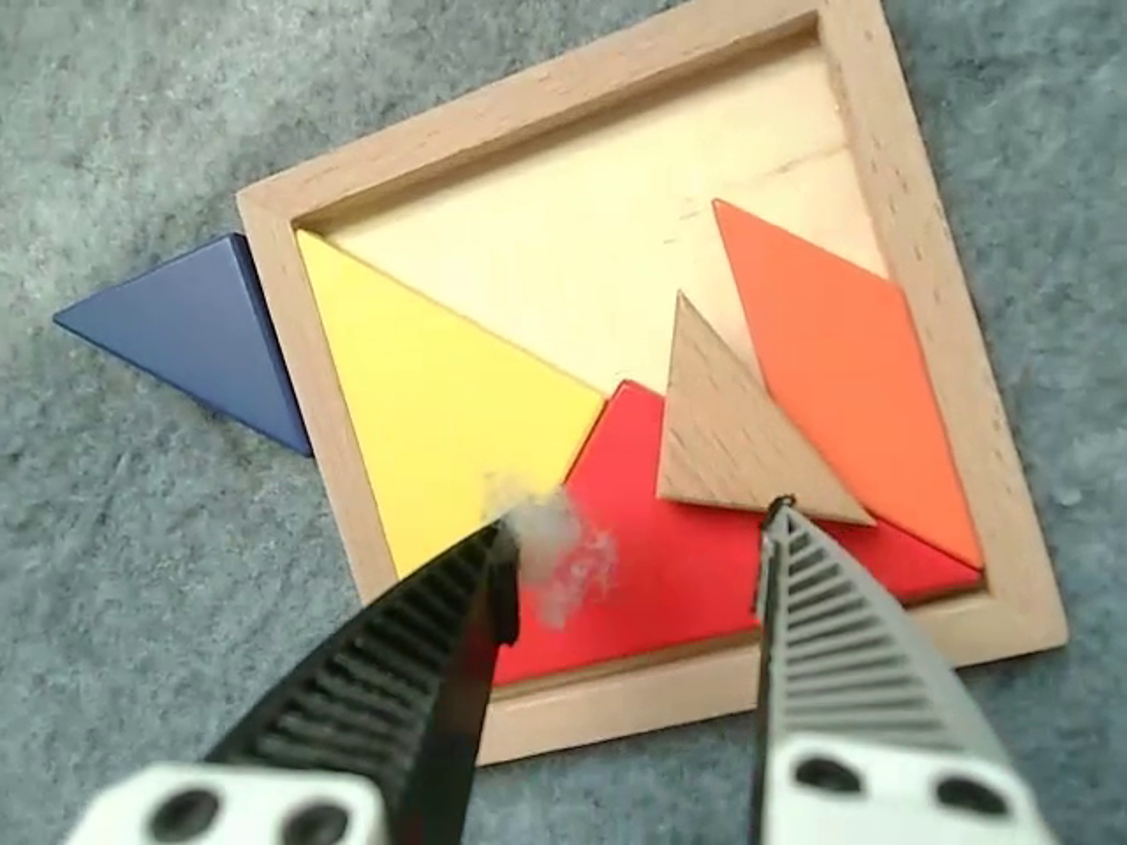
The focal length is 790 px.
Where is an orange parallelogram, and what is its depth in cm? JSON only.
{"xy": [847, 368], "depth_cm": 13.5}
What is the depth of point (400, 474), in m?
0.151
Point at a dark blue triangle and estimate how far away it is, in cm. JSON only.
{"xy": [194, 326], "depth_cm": 16.0}
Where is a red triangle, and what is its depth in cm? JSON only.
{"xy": [668, 590], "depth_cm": 14.1}
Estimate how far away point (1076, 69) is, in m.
0.130
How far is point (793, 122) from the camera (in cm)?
13.9
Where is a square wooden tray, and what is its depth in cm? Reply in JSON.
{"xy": [529, 115], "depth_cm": 14.3}
